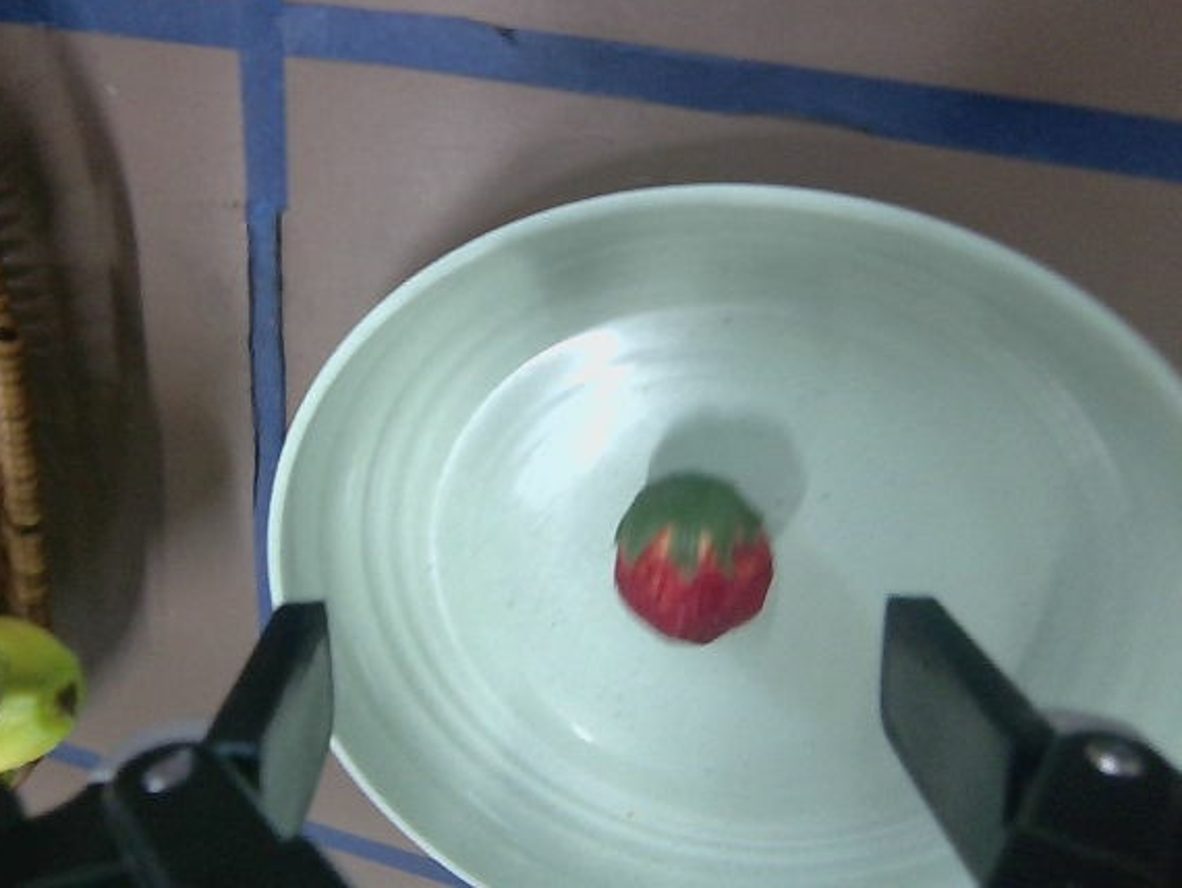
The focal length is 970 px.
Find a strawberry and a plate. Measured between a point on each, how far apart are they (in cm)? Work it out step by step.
Strawberry: pixel (691, 540), depth ≈ 19.3 cm
Plate: pixel (944, 426), depth ≈ 18.1 cm
Difference across the image ≈ 5.1 cm
Depth difference = 19.3 - 18.1 = 1.2 cm
Distance = √(difference across the image² + depth difference²) = √(5.1² + 1.2²) = 5.2 cm
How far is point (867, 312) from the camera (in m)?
0.171
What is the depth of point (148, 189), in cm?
21.1
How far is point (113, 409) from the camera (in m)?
0.244
